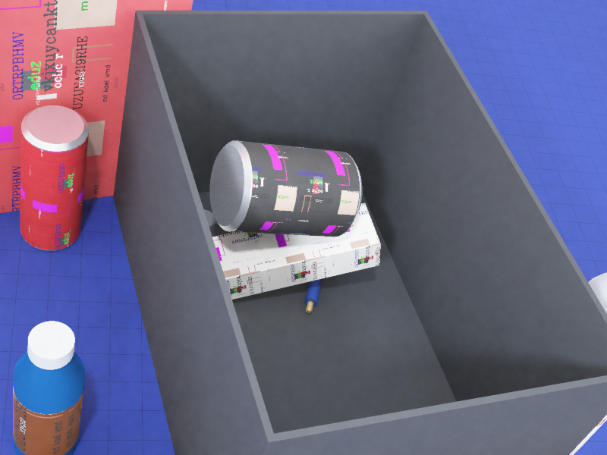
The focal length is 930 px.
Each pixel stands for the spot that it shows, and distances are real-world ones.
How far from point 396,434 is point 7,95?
41.7 cm

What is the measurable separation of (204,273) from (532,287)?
0.847 feet

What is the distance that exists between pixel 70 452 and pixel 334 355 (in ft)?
0.802

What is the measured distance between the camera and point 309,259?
2.655ft

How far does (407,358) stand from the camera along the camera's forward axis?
0.846 metres

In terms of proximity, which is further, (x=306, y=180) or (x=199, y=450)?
(x=306, y=180)

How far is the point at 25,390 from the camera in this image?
0.631 m

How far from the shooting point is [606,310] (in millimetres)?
667

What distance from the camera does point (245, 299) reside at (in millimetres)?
847

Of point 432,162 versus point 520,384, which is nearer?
point 520,384

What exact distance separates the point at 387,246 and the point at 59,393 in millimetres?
398

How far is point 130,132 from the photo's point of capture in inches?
31.10

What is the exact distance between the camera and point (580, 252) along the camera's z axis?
99.5 cm

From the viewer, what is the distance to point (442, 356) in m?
0.844

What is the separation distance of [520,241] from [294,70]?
0.257 m

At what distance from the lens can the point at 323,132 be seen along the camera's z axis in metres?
0.906

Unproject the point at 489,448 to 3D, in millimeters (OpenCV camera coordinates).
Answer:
(125, 149, 627)

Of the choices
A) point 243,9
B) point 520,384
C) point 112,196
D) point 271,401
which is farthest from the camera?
point 243,9

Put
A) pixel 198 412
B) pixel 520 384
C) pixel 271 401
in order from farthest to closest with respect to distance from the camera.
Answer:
1. pixel 271 401
2. pixel 520 384
3. pixel 198 412

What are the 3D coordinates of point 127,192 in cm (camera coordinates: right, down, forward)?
(-15.5, -3.0, 82.5)

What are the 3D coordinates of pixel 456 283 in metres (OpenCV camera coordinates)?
(0.133, 0.049, 0.811)

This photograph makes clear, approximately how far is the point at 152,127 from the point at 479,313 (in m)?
0.309

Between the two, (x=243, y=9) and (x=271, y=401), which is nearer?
(x=271, y=401)
